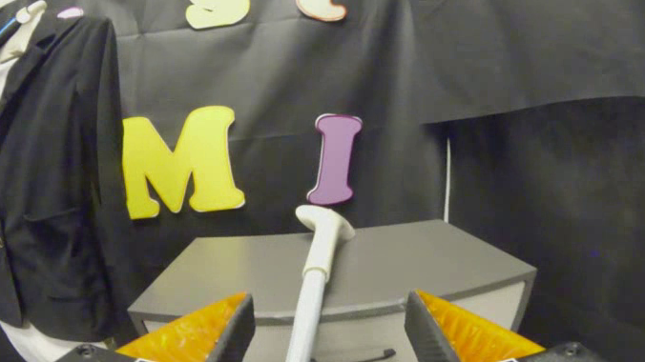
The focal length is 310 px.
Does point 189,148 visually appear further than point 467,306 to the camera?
Yes

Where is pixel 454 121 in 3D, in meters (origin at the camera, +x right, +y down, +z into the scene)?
(0.388, -0.204, 0.852)

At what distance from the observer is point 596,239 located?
1.298 feet

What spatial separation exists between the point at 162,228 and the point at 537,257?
36.76 inches

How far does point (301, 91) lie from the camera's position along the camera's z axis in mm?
881

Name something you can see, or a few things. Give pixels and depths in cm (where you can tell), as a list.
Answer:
- dark jacket [41,192]
- grey cabinet [384,264]: 45.8 cm

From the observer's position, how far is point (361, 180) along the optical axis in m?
0.990

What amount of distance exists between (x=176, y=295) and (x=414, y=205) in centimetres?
78.4

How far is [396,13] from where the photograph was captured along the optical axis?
35.58 inches

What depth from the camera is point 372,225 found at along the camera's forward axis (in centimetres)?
101.6

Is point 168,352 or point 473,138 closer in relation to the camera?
point 168,352

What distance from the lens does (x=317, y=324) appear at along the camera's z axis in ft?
1.038

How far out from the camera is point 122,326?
405 millimetres

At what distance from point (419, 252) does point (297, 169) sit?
0.510 meters

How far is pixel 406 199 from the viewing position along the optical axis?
0.974 meters

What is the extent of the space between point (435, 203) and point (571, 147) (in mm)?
515

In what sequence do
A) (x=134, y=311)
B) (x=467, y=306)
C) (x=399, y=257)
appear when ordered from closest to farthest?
(x=134, y=311)
(x=467, y=306)
(x=399, y=257)

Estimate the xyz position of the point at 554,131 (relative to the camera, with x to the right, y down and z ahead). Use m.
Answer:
(0.455, -0.114, 0.485)
